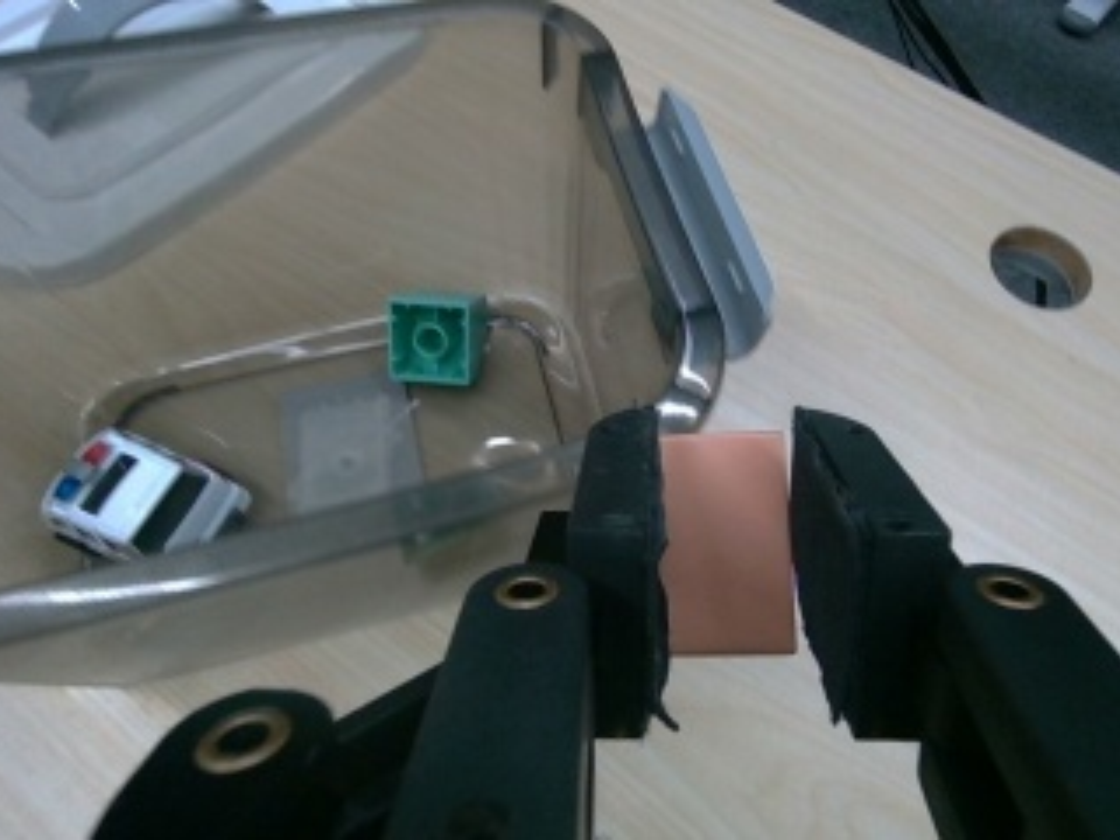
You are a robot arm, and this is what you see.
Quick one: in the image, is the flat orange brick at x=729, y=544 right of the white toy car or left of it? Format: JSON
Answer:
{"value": "right"}
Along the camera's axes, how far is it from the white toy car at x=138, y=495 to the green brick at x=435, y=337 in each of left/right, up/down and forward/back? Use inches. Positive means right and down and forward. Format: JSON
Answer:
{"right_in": 3.1, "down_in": -2.2, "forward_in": 2.4}
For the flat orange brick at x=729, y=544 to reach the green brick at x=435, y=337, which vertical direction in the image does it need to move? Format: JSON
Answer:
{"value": "up"}
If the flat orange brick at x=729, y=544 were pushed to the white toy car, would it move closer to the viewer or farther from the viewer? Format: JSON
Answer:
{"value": "farther"}
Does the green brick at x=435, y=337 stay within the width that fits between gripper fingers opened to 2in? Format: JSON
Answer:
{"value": true}
